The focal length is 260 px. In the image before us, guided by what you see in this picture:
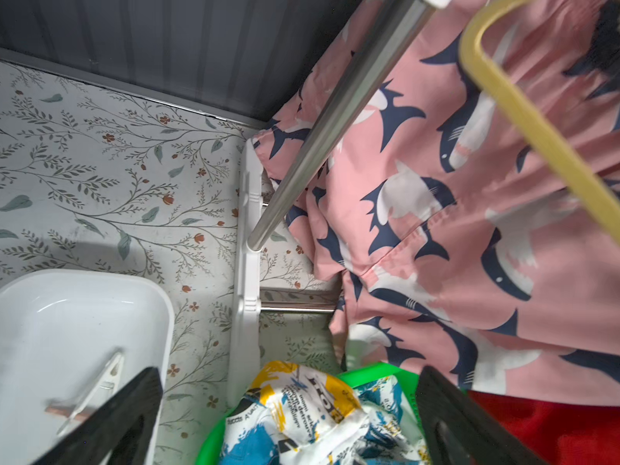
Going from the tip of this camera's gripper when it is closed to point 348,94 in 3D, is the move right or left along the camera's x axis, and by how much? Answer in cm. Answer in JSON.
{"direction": "right", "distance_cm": 3.1}

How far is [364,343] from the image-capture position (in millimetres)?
372

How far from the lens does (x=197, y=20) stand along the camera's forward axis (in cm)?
38.3

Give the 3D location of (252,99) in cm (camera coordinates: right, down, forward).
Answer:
(-11.7, -24.8, 51.1)

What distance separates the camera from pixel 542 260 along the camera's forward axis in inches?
8.67

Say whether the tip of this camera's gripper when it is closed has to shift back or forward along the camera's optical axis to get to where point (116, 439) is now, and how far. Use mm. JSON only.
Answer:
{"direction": "back", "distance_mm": 27}

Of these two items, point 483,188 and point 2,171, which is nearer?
point 483,188

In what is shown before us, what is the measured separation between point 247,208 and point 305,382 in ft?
0.789

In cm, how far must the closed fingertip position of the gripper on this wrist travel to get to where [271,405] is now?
16.0

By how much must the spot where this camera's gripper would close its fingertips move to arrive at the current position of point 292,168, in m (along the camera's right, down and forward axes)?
(-0.007, -0.102, 0.128)

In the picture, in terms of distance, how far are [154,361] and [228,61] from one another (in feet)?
1.469

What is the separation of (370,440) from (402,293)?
183 millimetres

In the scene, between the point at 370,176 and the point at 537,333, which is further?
the point at 370,176

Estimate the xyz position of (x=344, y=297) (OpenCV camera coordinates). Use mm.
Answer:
(51, 94, 408)

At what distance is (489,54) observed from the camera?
0.723 feet

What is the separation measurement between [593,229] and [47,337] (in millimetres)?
504

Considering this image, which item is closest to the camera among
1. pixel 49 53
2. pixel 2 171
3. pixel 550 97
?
pixel 550 97

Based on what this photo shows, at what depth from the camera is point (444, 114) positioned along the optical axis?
0.859ft

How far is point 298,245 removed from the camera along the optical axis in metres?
0.462

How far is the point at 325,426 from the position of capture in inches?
8.85

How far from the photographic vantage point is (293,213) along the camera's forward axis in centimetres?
43.3

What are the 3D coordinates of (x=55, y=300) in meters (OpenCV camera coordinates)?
(-0.291, 0.072, 0.273)

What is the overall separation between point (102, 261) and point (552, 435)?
54.9 centimetres

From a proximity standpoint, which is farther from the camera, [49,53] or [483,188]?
[49,53]

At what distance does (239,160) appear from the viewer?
47.0 centimetres

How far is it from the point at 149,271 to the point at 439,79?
1.299 ft

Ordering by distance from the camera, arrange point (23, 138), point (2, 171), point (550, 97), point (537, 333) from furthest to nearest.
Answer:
1. point (23, 138)
2. point (2, 171)
3. point (537, 333)
4. point (550, 97)
